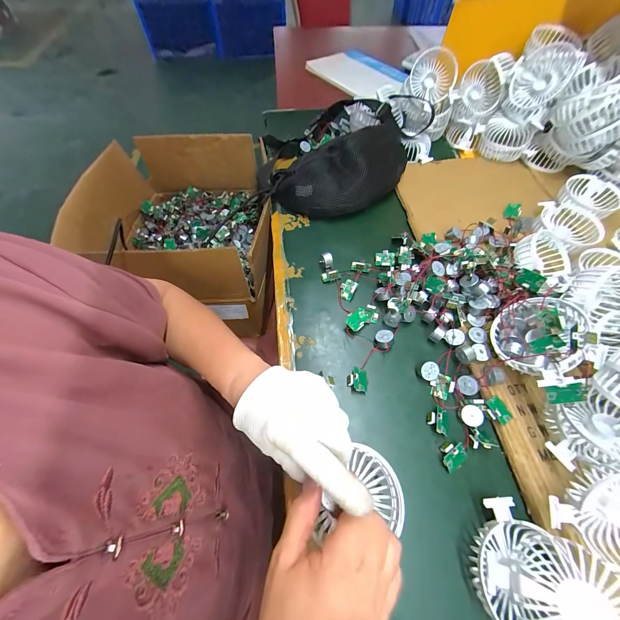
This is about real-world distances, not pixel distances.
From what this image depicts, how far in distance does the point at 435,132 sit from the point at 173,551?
804mm

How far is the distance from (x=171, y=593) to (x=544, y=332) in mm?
427

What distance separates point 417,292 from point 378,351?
0.105 metres

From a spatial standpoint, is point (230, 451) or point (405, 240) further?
point (405, 240)

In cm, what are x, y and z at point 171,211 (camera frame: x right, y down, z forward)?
(-33.6, -23.9, 66.2)

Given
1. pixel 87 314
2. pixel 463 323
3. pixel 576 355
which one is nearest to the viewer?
pixel 87 314

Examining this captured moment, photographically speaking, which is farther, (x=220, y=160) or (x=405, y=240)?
(x=220, y=160)

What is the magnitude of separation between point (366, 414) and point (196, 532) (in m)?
0.204

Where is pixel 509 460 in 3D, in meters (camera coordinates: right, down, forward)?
(0.224, 0.169, 0.306)

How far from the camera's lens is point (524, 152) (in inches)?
21.61

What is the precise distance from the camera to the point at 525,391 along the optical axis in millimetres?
339

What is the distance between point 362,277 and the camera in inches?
16.93

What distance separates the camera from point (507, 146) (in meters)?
0.552

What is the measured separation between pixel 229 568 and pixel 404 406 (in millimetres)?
239

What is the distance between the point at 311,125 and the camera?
0.602 metres

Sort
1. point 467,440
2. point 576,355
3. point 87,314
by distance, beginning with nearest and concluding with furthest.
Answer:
point 87,314
point 576,355
point 467,440

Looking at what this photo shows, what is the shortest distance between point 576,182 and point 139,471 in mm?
783

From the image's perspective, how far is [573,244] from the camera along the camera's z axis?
1.403 feet

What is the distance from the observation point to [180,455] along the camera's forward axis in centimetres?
22.0

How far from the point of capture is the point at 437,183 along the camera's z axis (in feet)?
1.703

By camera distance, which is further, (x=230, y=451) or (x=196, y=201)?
(x=196, y=201)

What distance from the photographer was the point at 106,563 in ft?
0.515

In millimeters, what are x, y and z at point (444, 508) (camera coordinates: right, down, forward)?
(142, 210, 289)
